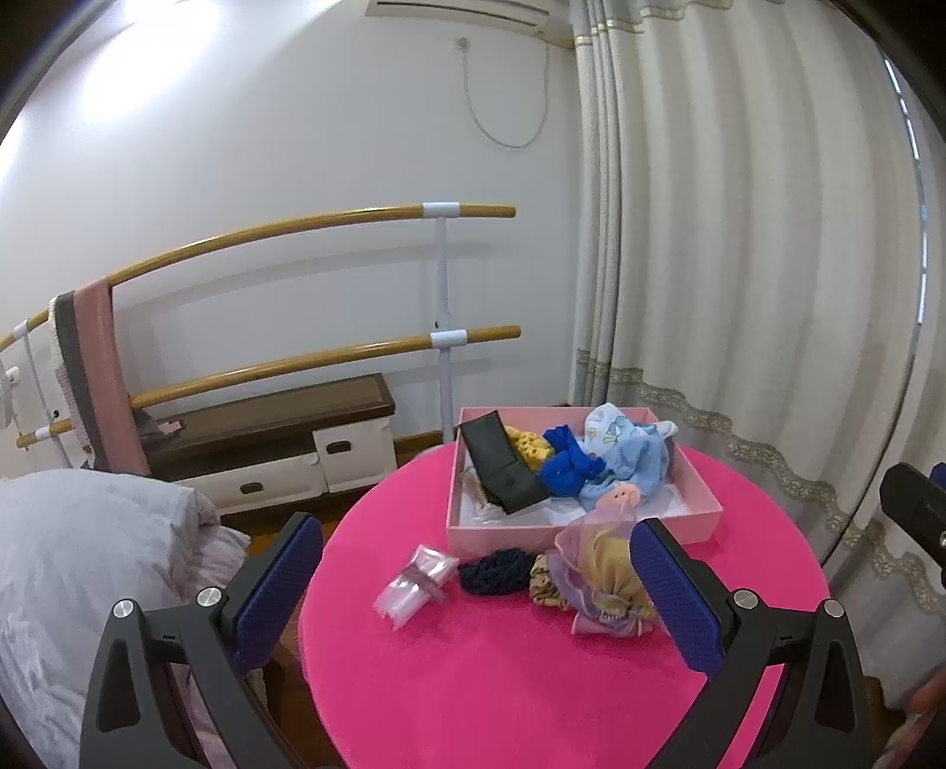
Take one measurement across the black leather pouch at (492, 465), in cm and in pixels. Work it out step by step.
Physical size ~ 5.5 cm
Edge pixels: (476, 474), (520, 453)
Apparent size = sqrt((520 - 476)**2 + (474 - 453)**2) = 49 px
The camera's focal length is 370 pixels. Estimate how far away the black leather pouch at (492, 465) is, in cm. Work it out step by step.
Distance = focal length * physical size / apparent size = 370 * 5.5 / 49 = 41.5 cm
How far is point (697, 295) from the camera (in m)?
1.07
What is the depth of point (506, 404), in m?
1.94
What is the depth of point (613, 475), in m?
0.40
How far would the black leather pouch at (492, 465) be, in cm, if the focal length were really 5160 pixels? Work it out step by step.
Distance = focal length * physical size / apparent size = 5160 * 5.5 / 49 = 579.2 cm
